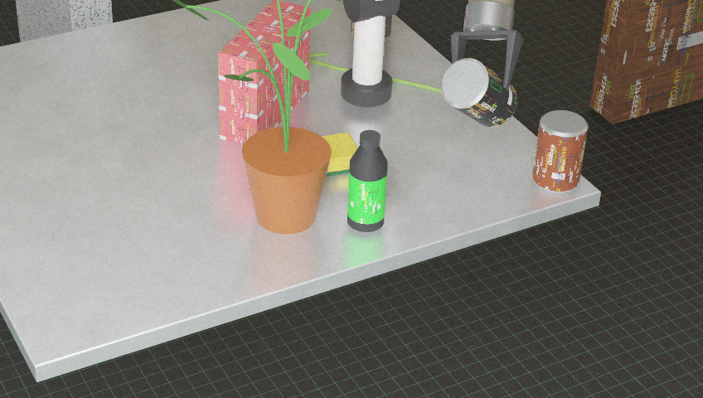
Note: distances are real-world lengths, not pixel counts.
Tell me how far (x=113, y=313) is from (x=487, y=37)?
2.188ft

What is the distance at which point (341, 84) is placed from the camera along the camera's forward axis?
2362mm

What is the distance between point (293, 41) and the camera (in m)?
2.25

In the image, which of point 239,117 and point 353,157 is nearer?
point 353,157

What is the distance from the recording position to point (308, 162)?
199.3 centimetres

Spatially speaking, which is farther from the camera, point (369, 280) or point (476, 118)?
point (369, 280)

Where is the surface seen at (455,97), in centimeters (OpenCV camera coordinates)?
(14.7, -14.3, 195.9)

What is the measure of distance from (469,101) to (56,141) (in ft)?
2.29

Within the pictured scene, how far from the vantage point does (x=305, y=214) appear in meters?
2.03

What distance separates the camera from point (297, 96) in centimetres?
233.3

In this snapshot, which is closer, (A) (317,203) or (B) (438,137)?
(A) (317,203)

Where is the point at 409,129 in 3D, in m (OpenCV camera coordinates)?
(0.095, -0.114, 2.291)

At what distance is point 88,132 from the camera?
7.378ft

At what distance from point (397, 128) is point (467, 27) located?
32.8cm

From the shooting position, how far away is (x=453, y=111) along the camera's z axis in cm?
234.3

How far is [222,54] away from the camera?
2.15 m

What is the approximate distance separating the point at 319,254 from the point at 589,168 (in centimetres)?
203.9
